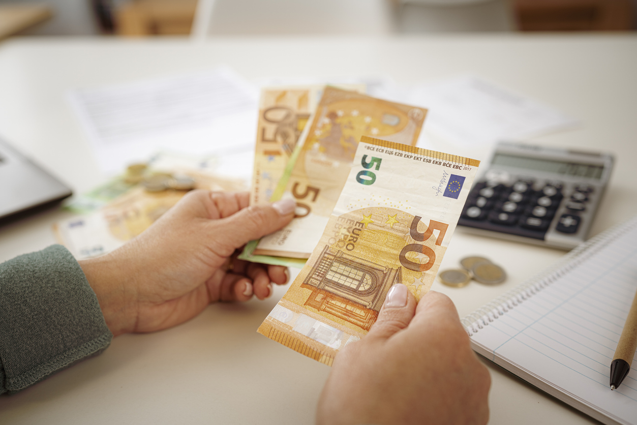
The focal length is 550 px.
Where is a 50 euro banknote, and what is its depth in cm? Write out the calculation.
Position in the image: (372, 246)
Edge pixels: (294, 349), (443, 154)
Size in pixels = sqrt((443 - 294)^2 + (349 - 154)^2) = 245 px
True size ≈ 14.1 cm
Depth = focal length * true size / size in pixels = 550 * 14.1 / 245 = 31.7 cm
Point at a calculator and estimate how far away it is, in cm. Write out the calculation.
Position in the image: (538, 194)
Edge pixels: (463, 209), (607, 181)
Size in pixels = sqrt((607 - 463)^2 + (209 - 181)^2) = 147 px
True size ≈ 11.5 cm
Depth = focal length * true size / size in pixels = 550 * 11.5 / 147 = 43.0 cm
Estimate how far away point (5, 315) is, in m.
0.294
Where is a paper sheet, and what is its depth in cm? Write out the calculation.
Position in the image: (168, 116)
Edge pixels: (83, 124), (256, 109)
Size in pixels = sqrt((256 - 83)^2 + (124 - 109)^2) = 174 px
True size ≈ 20.0 cm
Depth = focal length * true size / size in pixels = 550 * 20.0 / 174 = 63.2 cm
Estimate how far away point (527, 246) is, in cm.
40.4
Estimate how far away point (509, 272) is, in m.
0.378
